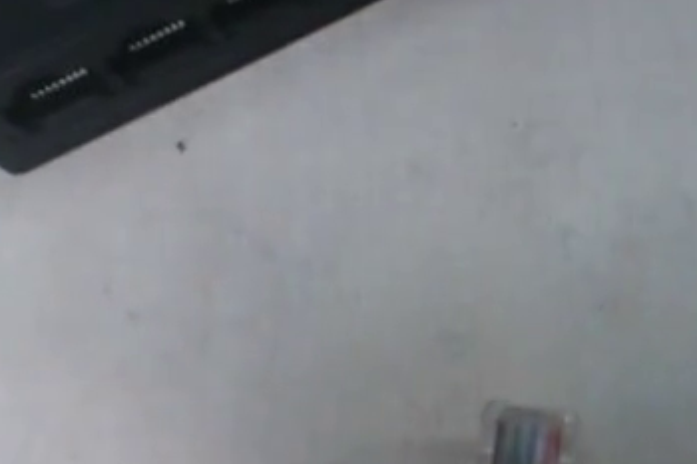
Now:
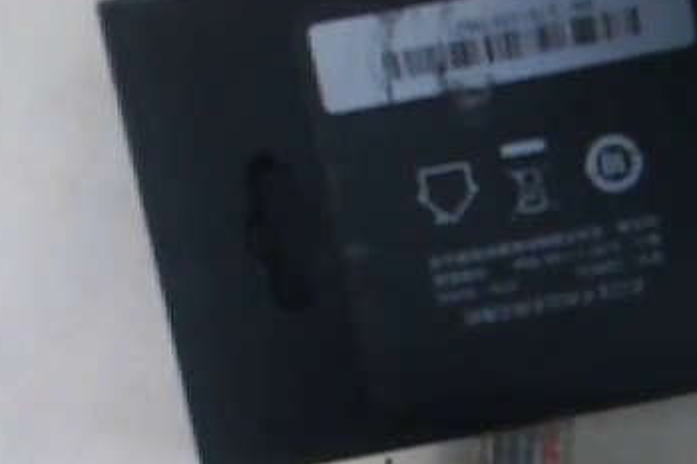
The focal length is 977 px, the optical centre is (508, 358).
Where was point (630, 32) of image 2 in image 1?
out of view
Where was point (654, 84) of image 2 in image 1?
out of view
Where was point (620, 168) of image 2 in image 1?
out of view
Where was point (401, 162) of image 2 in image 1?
out of view
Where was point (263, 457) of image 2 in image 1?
out of view
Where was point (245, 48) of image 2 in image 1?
out of view
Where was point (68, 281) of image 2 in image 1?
out of view
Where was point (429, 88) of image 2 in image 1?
out of view
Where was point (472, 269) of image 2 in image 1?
out of view
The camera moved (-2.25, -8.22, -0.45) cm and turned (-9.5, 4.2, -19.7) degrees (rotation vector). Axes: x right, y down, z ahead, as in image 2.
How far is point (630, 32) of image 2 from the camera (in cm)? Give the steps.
Match in image 1: out of view, so can't triangulate
Depth by eye ≈ 10.3 cm
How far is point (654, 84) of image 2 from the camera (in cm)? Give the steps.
Match in image 1: out of view, so can't triangulate
Depth by eye ≈ 10.4 cm
